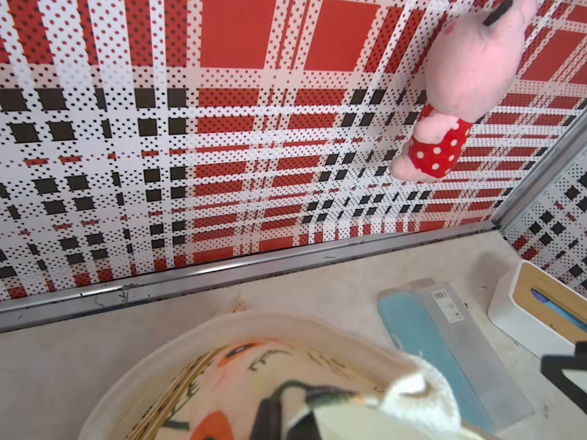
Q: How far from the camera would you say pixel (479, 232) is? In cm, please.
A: The depth is 79.5 centimetres.
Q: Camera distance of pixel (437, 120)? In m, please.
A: I'd estimate 0.386 metres.
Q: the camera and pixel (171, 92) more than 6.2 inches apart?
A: Yep.
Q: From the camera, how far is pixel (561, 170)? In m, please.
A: Maybe 0.716 metres.
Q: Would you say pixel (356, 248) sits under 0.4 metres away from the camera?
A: Nope.
